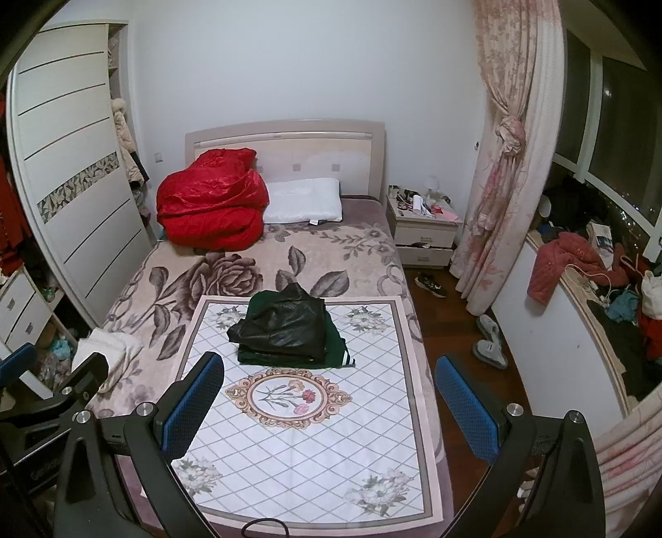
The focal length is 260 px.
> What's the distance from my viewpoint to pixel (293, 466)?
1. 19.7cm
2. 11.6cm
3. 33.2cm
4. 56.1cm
4.
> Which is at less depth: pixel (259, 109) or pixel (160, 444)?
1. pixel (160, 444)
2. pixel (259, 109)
1.
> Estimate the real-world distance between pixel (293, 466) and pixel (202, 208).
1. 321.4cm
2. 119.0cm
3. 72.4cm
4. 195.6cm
2.
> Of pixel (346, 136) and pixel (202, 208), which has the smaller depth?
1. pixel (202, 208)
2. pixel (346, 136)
1.
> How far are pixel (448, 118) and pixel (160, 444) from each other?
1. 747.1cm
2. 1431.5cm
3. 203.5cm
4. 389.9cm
3.
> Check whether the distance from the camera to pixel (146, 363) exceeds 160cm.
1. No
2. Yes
1.
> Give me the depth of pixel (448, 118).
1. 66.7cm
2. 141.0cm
2.
